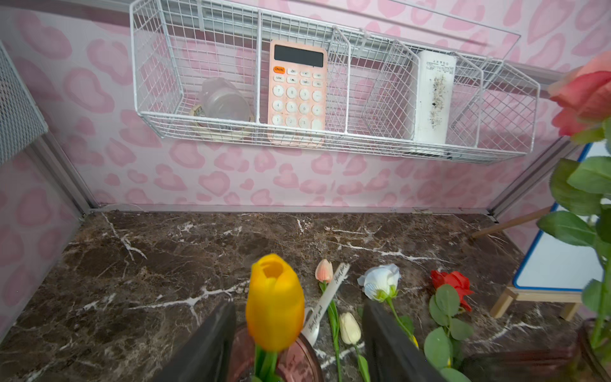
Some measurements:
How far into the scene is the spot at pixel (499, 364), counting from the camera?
That's 31.5 cm.
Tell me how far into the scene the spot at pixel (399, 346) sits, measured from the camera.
Roughly 7.0 cm from the viewpoint.
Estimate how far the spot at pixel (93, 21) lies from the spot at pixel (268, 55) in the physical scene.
It comes to 24.6 cm.
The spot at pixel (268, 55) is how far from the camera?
I'd estimate 32.5 cm.
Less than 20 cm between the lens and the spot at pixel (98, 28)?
Nope
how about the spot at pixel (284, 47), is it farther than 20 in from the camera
Nope
